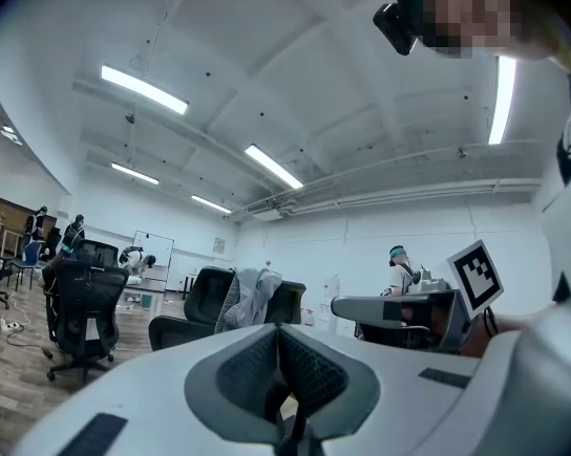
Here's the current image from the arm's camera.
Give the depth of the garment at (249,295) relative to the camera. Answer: The camera is 266 mm from the garment at (249,295).
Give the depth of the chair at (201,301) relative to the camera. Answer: The camera is 361 mm from the chair at (201,301).
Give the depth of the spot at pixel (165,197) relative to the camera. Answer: The camera is 4192 mm from the spot at pixel (165,197).
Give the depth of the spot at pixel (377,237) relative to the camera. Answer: The camera is 2961 mm from the spot at pixel (377,237).
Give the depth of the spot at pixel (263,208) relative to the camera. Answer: The camera is 4249 mm from the spot at pixel (263,208).
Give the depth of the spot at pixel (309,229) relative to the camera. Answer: The camera is 4023 mm from the spot at pixel (309,229).
